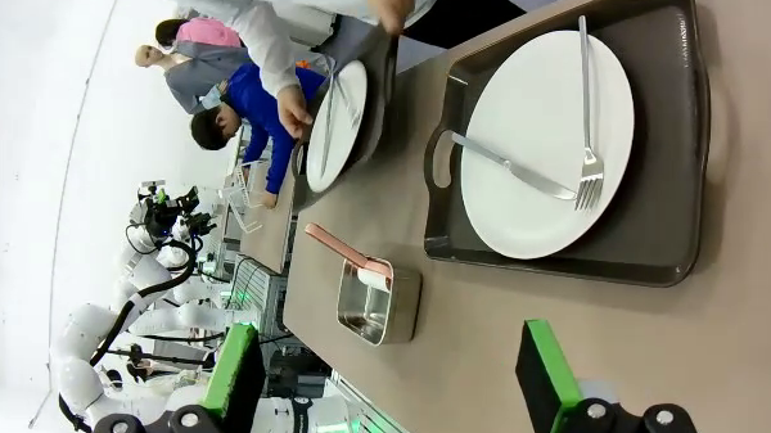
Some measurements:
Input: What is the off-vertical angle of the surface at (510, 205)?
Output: 81 deg
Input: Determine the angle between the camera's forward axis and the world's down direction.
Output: 63 deg
